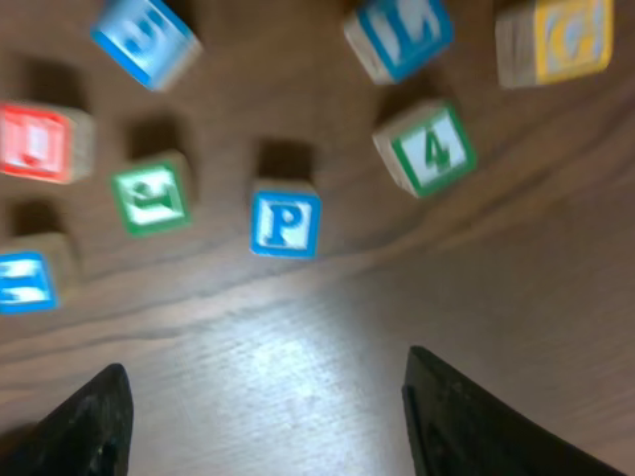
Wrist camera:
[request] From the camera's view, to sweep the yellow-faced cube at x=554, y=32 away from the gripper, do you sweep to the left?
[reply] no
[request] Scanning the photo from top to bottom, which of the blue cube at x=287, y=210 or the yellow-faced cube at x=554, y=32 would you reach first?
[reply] the yellow-faced cube
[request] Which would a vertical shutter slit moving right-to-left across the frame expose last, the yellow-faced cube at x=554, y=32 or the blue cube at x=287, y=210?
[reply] the blue cube
